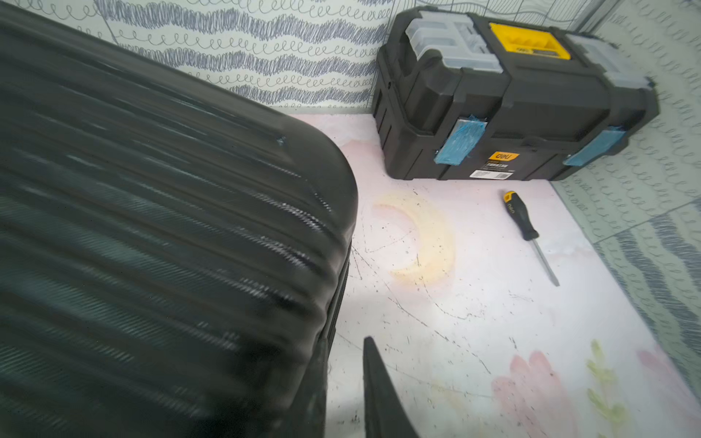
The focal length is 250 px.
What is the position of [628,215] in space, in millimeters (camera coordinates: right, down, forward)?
(520, 4, 451)

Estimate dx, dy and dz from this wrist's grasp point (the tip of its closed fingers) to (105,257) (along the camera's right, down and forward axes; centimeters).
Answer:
(-9.5, -3.4, 0.1)

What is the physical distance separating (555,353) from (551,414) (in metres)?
0.074

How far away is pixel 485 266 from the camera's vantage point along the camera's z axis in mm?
386

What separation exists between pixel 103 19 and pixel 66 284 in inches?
17.08

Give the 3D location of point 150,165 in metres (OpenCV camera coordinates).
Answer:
(-0.092, -0.021, 0.116)

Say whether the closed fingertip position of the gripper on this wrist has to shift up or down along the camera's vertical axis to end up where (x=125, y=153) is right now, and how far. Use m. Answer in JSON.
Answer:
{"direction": "up", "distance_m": 0.077}

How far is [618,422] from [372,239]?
1.245 feet

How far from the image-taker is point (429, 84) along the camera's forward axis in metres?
0.299

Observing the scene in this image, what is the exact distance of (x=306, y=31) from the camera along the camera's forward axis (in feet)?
1.309

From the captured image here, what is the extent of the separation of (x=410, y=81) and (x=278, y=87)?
260 mm

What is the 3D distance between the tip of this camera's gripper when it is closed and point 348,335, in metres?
0.227

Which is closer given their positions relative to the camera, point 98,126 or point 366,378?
point 366,378

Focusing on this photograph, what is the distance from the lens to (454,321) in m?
0.337

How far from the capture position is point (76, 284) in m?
0.091

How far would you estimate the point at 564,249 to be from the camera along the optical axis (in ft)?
1.412

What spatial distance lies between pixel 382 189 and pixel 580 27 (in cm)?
47.8

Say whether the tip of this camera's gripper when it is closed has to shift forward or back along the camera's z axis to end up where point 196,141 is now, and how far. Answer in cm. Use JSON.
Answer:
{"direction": "forward", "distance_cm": 3.1}

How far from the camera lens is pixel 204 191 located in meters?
0.118

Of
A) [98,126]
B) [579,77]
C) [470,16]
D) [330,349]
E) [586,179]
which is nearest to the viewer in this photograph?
[98,126]

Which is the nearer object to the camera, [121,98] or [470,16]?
[121,98]

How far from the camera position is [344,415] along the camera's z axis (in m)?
0.265

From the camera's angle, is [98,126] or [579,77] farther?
[579,77]

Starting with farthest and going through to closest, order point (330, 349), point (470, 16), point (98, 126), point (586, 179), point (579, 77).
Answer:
point (586, 179)
point (470, 16)
point (579, 77)
point (330, 349)
point (98, 126)

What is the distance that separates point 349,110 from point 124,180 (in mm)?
465

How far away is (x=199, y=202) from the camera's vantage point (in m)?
0.115

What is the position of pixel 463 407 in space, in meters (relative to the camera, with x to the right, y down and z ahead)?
(0.139, 0.215, 0.291)
